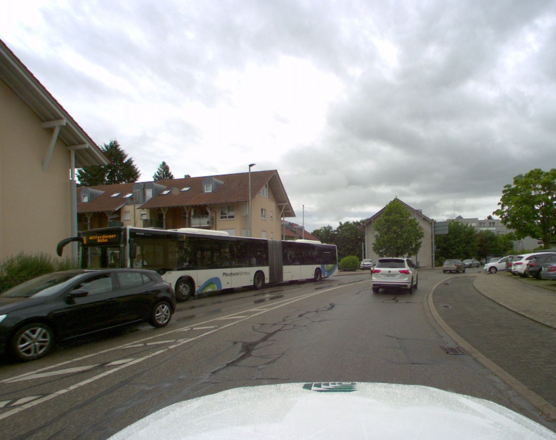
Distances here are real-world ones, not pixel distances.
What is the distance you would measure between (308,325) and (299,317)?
111cm

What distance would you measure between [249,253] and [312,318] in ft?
33.3

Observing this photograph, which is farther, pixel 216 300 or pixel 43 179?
pixel 43 179

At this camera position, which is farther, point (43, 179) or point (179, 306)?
point (43, 179)

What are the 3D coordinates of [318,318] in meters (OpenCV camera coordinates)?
(1.08, 2.55, 8.30)

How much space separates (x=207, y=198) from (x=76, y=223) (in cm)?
1956

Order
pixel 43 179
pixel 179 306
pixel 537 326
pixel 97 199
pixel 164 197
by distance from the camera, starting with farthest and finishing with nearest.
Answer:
pixel 97 199 → pixel 164 197 → pixel 43 179 → pixel 179 306 → pixel 537 326

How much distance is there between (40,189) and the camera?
20.9 metres

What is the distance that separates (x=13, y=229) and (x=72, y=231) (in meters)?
2.78

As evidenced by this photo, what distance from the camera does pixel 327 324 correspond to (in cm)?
747

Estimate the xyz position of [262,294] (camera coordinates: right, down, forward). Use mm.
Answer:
(-666, 3359, 14808)

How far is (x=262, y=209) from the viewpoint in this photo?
140ft

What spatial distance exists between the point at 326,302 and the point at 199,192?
34.3m

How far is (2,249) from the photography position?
18475 millimetres

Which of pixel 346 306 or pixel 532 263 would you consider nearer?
pixel 346 306

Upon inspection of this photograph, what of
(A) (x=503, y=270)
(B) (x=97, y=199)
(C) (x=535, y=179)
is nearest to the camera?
(A) (x=503, y=270)

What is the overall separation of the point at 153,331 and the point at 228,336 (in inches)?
78.0

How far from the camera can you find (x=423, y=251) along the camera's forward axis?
5611 cm

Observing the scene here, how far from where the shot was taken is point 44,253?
2066 centimetres

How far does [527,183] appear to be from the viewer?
3123 cm

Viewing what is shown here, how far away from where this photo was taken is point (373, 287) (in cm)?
1377

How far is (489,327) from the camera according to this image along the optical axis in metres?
6.44

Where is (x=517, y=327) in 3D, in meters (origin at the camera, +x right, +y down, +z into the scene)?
(5.16, 2.25, 6.21)
